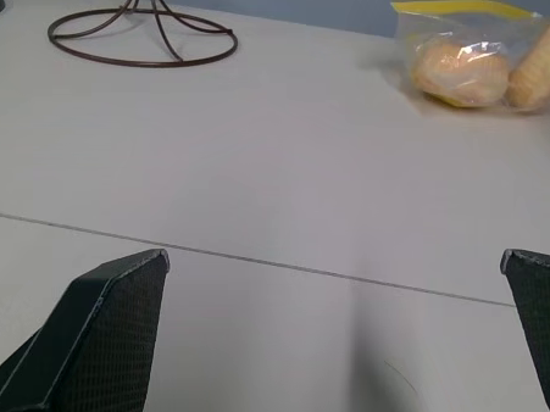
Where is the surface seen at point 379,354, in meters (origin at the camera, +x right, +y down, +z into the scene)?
(0.037, 0.052, 0.167)

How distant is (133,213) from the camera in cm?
22.0

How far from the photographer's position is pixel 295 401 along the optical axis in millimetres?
144

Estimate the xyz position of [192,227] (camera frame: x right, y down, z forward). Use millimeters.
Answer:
(-38, 10, 217)

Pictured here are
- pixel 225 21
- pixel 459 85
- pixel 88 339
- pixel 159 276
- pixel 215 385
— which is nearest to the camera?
pixel 88 339

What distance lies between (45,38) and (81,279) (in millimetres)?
420

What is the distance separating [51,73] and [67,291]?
0.335m

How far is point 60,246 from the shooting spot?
0.194m

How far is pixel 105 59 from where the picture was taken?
15.32 inches

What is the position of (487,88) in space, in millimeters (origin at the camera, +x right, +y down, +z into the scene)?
(163, -90, 379)

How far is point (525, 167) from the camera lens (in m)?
0.332

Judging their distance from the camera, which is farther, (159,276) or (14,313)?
(14,313)

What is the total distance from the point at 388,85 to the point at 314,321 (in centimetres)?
31.2

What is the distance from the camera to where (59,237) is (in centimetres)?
19.9

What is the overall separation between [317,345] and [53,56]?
1.121 feet

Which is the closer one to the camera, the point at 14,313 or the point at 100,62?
the point at 14,313

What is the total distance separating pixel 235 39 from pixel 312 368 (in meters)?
0.393

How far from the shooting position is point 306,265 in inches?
8.04

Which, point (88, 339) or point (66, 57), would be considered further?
point (66, 57)

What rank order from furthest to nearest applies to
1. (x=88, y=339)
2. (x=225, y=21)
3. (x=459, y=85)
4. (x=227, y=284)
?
(x=225, y=21), (x=459, y=85), (x=227, y=284), (x=88, y=339)

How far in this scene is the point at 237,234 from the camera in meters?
0.216

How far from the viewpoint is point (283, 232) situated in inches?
8.78

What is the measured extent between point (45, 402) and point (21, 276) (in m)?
0.139
